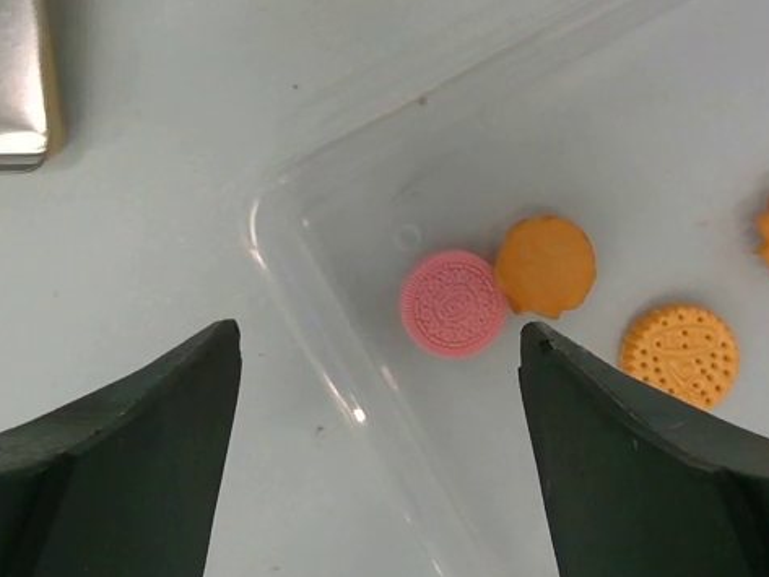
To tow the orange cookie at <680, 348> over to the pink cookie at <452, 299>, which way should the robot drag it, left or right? left
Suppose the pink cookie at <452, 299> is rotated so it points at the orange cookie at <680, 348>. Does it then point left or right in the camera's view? right
